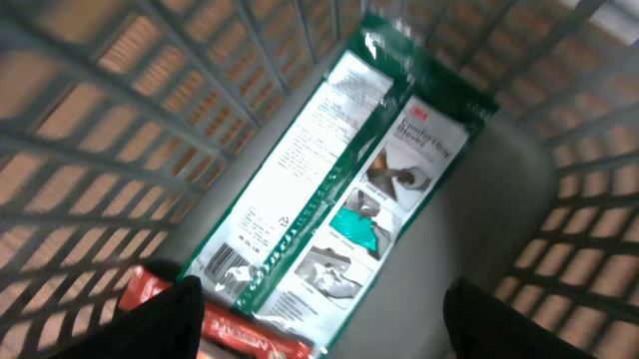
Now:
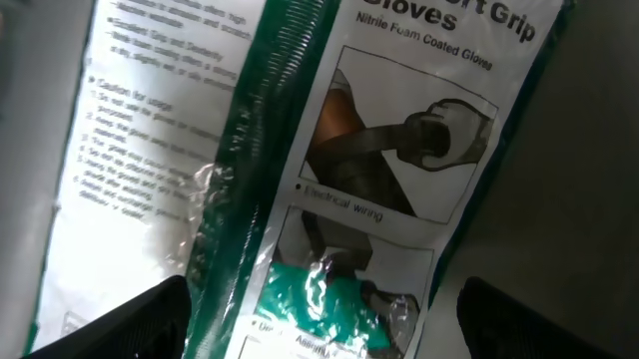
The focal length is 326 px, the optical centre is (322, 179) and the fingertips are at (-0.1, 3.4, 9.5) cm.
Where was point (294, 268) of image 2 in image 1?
[349, 210]
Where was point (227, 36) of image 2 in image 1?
[350, 127]
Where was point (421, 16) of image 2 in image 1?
[414, 140]
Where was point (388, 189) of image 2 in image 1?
[391, 190]
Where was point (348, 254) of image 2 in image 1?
[371, 210]
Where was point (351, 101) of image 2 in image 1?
[385, 158]
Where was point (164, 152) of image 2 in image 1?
[316, 156]
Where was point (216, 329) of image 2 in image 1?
[310, 226]
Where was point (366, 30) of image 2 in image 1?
[396, 139]
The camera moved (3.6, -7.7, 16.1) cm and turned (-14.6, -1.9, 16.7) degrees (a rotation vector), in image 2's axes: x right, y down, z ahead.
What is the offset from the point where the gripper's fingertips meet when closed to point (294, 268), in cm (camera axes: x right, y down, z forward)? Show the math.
Same point in image 1: (349, 210)
Lens distortion: small
With the camera's turn undone = (349, 210) rotated by (14.6, 1.9, -16.7) degrees = (356, 117)
Parallax in y = 117 - 268 = -151 px
Pixels from centre = 117 - 179 = -62 px
Depth = (focal length * move down - pixels from centre * move ahead) / parallax = (326 * (-7.7) - (-62) * 16.1) / (-151) = (-2510.2 - (-998.2)) / (-151) = -1512 / (-151) = 10.0 cm
Right of the camera = (x - centre x) * depth / focal length = (294 - 322) * 10.0 / 326 = -0.9 cm
Down from the camera = (y - centre y) * depth / focal length = (268 - 179) * 10.0 / 326 = 2.7 cm
Offset = (right, down, depth) - fingertips = (-0.9, 2.7, 10.0) - (-0.1, 3.4, 9.5) = (-0.8, -0.7, 0.5) cm
Is that point where the fingertips would close? maybe
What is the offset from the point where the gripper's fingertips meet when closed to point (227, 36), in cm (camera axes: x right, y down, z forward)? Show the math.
Same point in image 1: (350, 127)
Lens distortion: small
With the camera's turn undone = (350, 127) rotated by (14.6, 1.9, -16.7) degrees = (333, 29)
Parallax in x = 333 - 227 = 106 px
Pixels from centre = 333 - 322 = 11 px
Depth = (focal length * move right - pixels from centre * move ahead) / parallax = (326 * 3.6 - 11 * 16.1) / 106 = (1173.6 - 177.1) / 106 = 996.5 / 106 = 9.4 cm
Right of the camera = (x - centre x) * depth / focal length = (227 - 322) * 9.4 / 326 = -2.7 cm
Down from the camera = (y - centre y) * depth / focal length = (36 - 179) * 9.4 / 326 = -4.1 cm
Offset = (right, down, depth) - fingertips = (-2.7, -4.1, 9.4) - (-0.1, 3.4, 9.5) = (-2.6, -7.5, -0.1) cm
Is that point where the fingertips would close? no
